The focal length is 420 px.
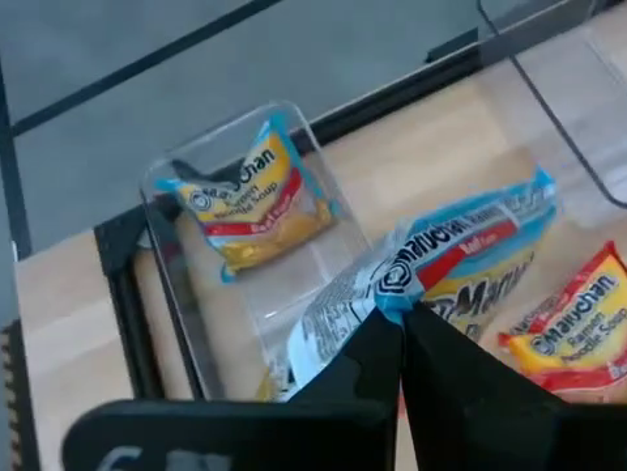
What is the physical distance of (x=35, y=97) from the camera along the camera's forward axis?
5.900ft

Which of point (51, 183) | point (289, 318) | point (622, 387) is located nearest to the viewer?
point (622, 387)

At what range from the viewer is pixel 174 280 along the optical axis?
0.441 metres

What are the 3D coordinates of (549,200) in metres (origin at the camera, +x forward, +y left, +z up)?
(0.124, -0.073, 0.011)

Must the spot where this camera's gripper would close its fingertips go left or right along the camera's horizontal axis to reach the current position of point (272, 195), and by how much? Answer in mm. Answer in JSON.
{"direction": "left", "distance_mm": 57}

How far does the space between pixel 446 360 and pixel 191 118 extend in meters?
1.637

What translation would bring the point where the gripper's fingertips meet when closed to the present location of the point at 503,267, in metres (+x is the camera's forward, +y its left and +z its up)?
(0.007, -0.032, 0.011)

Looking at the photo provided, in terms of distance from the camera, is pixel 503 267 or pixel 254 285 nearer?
pixel 503 267

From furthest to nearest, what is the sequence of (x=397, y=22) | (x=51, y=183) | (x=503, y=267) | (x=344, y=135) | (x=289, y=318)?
(x=51, y=183), (x=397, y=22), (x=344, y=135), (x=289, y=318), (x=503, y=267)

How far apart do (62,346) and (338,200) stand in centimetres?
33.3

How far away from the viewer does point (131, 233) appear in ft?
1.534

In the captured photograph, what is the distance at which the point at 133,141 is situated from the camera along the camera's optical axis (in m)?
1.606

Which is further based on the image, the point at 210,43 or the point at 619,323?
the point at 210,43

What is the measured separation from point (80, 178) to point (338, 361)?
69.71 inches

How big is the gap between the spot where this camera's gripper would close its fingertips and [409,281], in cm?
1.1

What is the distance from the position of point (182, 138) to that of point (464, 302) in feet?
5.166

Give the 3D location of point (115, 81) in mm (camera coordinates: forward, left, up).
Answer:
(1719, 761, 595)

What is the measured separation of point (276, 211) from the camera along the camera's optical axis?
397 millimetres

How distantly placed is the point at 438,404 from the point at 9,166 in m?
2.039

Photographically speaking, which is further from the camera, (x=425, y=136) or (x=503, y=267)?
(x=425, y=136)

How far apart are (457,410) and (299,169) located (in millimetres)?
360

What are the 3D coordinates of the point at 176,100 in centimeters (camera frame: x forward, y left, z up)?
(161.8, 49.8, 49.9)

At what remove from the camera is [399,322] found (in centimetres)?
8.8

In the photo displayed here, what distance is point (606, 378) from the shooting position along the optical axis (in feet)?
0.977

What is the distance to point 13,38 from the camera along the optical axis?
76.54 inches

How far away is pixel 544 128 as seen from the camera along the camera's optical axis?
411mm

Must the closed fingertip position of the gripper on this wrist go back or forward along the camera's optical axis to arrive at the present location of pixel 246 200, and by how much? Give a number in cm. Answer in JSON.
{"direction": "forward", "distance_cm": 27.0}
